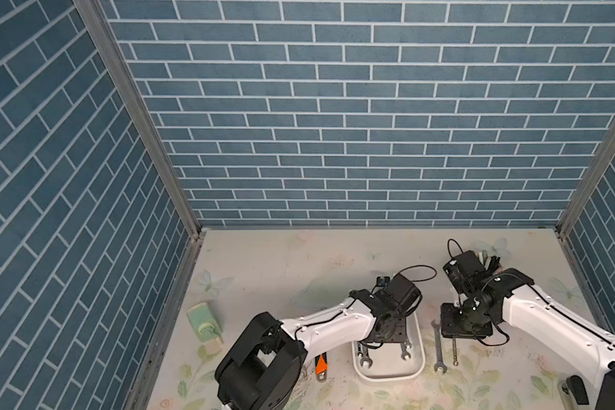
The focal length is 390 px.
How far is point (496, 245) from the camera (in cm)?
120.6
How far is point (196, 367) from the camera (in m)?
0.934
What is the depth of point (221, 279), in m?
1.101
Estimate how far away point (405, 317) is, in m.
0.856
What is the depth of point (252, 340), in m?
0.526
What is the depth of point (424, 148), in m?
1.052
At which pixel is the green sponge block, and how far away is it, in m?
(204, 323), 0.935 m
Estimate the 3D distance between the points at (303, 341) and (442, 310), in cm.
35.5
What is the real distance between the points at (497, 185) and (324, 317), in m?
0.773
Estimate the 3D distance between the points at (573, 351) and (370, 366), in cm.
50.8
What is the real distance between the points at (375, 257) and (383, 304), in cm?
45.6
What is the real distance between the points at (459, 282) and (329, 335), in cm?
27.5
